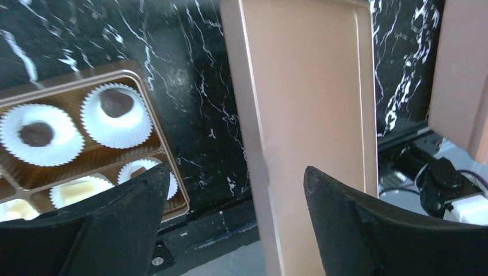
Prompt: need to line the fingers up with the chocolate at pixel (115, 102), which way, left or right?
Response: left

Prompt: how much do we shift the wrist sideways to center the fingers on the brown box at pixel (27, 180)
Answer in mm. Roughly is fine.
Response: left 229

Prompt: What is the projected distance from the fingertips to the brown box at pixel (27, 180) along the approach direction, in mm? Roughly is fine. Number only.
Response: 56

Prompt: How far is the chocolate at pixel (115, 102) beyond where the jaws currently end, along the gripper axis, in mm? Roughly is fine. Number only.
Response: 126

